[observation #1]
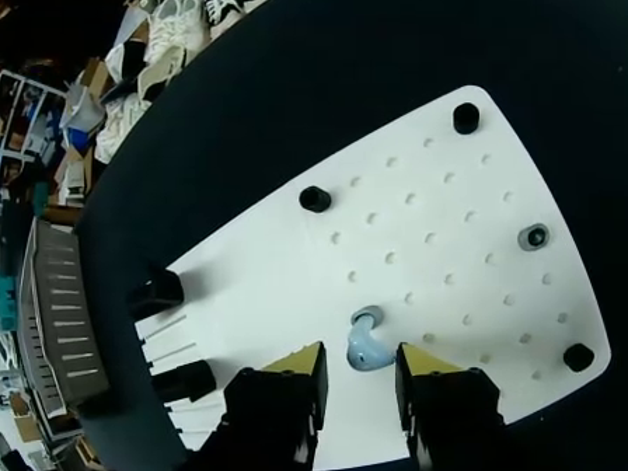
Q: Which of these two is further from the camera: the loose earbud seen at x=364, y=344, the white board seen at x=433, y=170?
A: white board
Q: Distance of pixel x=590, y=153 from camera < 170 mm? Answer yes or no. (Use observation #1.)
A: yes
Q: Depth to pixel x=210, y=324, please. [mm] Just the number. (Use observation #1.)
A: 175
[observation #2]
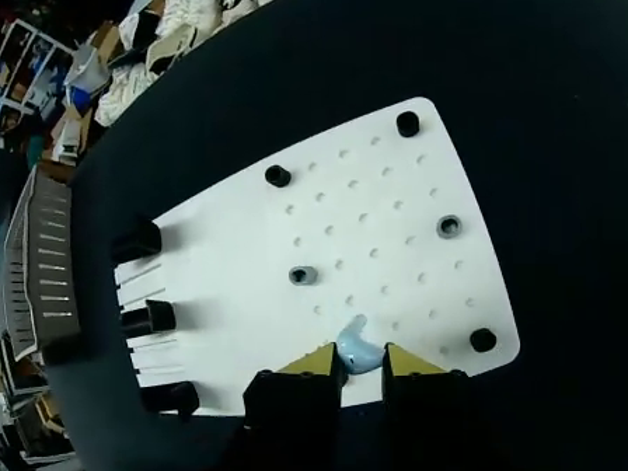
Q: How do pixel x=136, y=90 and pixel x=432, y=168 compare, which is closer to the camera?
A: pixel x=432, y=168
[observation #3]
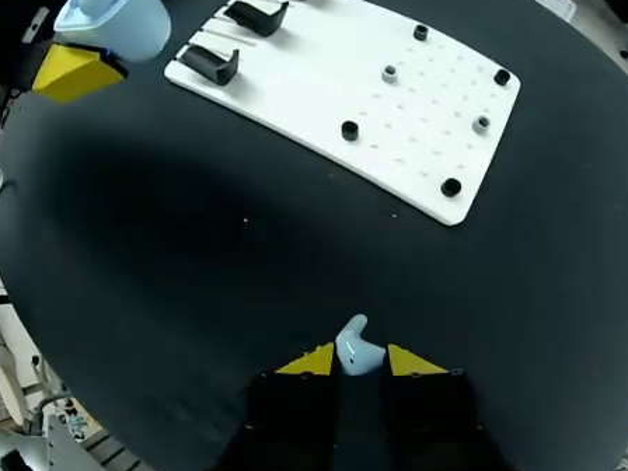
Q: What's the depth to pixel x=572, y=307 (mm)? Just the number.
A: 174
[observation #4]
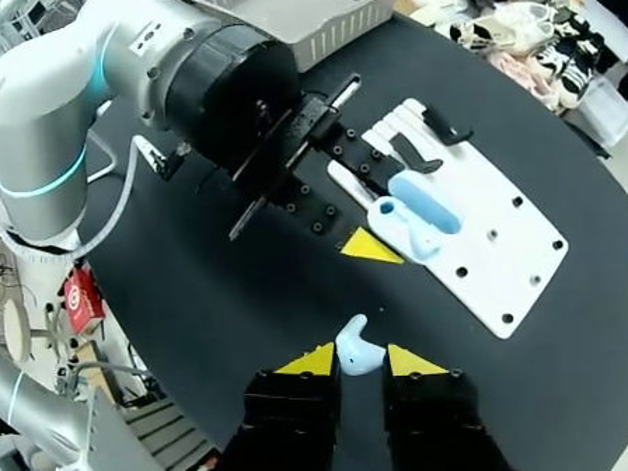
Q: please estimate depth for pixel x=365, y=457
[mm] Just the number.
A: 277
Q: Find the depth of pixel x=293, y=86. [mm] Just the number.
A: 161
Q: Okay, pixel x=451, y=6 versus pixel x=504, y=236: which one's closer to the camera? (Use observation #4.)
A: pixel x=504, y=236
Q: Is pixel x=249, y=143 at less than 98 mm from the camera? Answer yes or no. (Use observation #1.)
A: no
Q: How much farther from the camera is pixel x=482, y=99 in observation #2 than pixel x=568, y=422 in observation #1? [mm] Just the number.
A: 60
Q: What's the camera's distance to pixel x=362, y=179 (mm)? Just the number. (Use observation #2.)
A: 159
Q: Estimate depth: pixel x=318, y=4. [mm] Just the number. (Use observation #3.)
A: 220
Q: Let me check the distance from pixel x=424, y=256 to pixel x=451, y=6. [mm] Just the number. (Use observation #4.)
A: 956
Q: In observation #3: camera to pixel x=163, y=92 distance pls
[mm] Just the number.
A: 239
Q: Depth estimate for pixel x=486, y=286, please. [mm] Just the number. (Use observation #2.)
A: 129
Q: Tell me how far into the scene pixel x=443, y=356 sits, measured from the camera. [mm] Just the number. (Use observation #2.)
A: 133
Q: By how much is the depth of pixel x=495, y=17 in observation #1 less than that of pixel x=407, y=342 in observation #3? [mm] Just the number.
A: 74
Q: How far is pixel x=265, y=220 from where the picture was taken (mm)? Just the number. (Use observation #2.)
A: 179
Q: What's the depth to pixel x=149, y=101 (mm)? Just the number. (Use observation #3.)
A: 240
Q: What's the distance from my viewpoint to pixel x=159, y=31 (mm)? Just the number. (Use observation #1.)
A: 574
